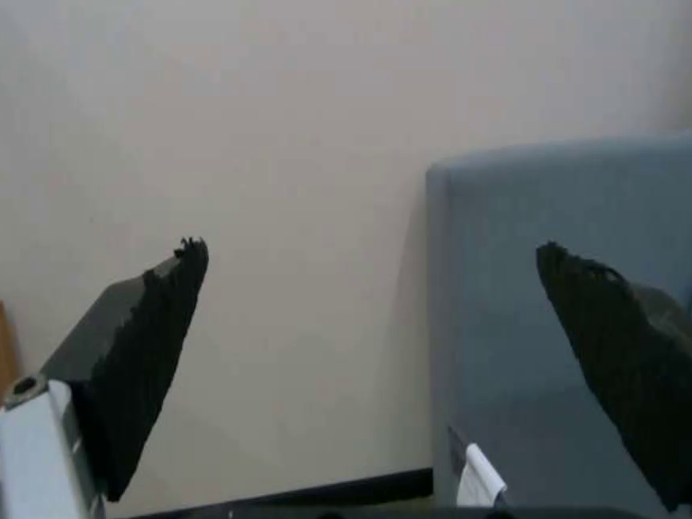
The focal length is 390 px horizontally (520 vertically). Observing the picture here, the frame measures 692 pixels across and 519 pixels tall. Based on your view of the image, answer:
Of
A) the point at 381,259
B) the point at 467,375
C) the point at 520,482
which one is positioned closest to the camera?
the point at 520,482

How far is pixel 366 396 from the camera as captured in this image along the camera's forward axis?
86.0cm

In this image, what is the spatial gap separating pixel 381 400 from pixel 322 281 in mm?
243

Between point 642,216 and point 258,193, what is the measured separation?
681mm

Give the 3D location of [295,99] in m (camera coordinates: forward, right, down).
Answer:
(0.757, -0.100, -0.235)

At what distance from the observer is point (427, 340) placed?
2.814 feet

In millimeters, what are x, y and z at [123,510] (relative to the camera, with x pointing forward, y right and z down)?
(831, -481, 408)

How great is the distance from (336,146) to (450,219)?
10.14 inches

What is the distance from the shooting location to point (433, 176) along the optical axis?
726mm

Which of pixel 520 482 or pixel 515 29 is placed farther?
pixel 515 29

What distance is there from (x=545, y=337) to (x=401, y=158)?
14.25 inches

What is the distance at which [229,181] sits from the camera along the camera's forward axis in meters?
0.77

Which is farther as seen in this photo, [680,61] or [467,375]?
[680,61]

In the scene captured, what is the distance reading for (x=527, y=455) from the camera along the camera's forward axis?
50.8 centimetres

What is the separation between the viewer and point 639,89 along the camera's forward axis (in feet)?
2.72

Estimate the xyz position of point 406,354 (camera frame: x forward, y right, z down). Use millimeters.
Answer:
(857, 131, 156)

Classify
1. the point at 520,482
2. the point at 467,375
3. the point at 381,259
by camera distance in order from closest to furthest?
the point at 520,482 → the point at 467,375 → the point at 381,259

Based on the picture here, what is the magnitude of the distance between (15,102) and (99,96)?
149 millimetres

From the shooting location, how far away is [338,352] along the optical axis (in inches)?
33.03

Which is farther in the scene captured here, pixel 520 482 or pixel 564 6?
pixel 564 6

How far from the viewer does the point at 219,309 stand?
797mm

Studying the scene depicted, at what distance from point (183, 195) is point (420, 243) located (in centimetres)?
48.5

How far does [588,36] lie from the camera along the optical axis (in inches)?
31.49
